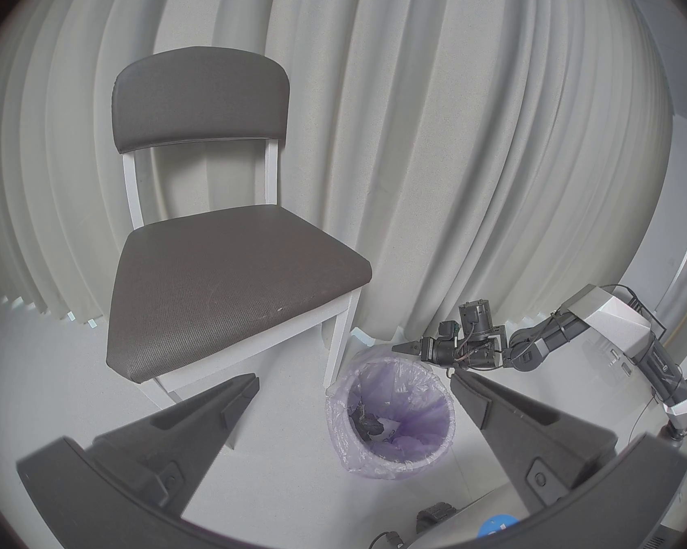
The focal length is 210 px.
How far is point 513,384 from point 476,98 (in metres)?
1.013

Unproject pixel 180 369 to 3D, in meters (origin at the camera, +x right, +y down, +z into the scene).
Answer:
(-0.190, 0.111, 0.195)

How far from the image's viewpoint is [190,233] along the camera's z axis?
0.335m

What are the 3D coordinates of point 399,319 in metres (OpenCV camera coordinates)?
(0.187, 0.154, 0.686)

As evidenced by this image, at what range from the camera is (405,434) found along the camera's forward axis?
1.369 ft

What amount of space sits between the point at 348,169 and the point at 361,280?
0.871 ft

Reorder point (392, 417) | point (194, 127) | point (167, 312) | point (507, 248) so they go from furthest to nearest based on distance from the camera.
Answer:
point (507, 248), point (392, 417), point (194, 127), point (167, 312)

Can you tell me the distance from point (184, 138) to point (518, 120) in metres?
0.750

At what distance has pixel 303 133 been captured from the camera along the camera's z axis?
0.404m

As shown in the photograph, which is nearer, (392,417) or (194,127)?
(194,127)

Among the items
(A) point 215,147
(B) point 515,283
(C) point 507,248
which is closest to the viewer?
(A) point 215,147

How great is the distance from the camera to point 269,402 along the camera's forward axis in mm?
516

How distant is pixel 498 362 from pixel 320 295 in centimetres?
33.4

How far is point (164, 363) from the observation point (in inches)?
6.26

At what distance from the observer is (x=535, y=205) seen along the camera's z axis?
1.756 ft

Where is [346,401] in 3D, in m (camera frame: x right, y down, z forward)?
(0.004, 0.231, 0.345)

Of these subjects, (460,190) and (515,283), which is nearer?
(460,190)

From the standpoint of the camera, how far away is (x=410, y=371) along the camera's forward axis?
16.98 inches

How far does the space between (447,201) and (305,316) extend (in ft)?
1.367

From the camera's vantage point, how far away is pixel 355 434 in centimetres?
30.4

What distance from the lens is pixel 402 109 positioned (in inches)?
13.35

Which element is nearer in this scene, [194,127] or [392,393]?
[194,127]

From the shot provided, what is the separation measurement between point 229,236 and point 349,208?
253 mm
